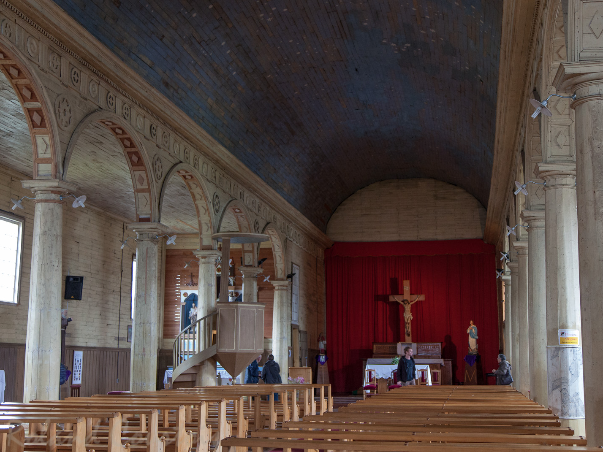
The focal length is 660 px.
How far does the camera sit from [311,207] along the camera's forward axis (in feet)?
69.5

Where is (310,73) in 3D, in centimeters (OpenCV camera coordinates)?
(20, -332, 1427)

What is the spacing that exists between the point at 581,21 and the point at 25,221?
39.9 ft

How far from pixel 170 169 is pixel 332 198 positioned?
1146cm

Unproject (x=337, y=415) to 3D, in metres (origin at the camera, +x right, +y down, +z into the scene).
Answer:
(0.25, 1.35, 4.66)

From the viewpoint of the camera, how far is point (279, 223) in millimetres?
18358

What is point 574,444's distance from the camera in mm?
3175

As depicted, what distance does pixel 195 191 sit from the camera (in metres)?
13.2

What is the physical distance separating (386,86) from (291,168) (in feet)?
12.8

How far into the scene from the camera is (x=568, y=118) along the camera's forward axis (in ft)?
25.1

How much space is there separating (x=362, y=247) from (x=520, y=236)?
11310 mm

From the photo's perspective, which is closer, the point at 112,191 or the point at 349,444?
the point at 349,444

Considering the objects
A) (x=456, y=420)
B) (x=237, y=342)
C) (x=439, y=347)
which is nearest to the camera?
(x=456, y=420)

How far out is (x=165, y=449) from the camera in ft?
18.9

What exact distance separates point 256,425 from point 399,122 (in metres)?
11.9

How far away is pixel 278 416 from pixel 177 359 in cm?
389

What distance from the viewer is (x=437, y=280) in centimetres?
2259

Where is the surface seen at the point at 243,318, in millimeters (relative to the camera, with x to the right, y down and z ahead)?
(-1130, 1786, 12692)

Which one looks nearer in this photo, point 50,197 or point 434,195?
point 50,197

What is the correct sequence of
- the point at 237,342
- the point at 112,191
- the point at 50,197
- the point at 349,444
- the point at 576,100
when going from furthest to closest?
the point at 112,191 > the point at 237,342 > the point at 50,197 > the point at 576,100 > the point at 349,444

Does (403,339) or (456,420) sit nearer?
(456,420)

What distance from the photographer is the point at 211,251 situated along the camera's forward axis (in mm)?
13542

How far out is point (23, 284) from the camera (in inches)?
546
